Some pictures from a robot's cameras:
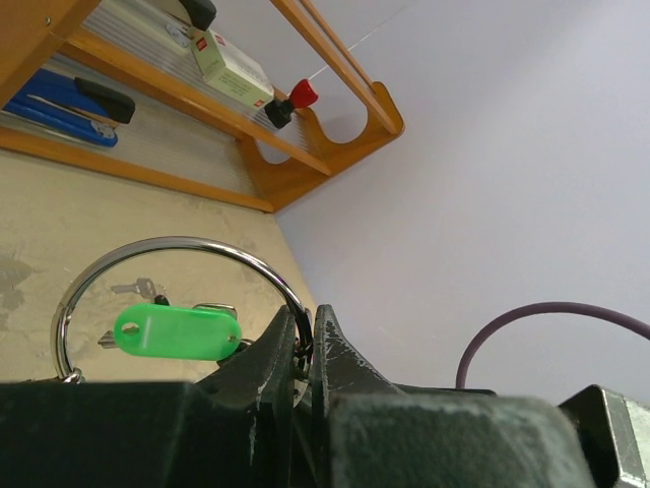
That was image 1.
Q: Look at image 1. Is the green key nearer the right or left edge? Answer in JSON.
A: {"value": "left"}
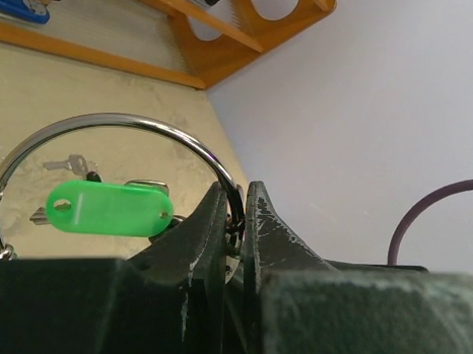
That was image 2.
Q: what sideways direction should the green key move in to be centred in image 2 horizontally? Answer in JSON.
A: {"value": "right"}
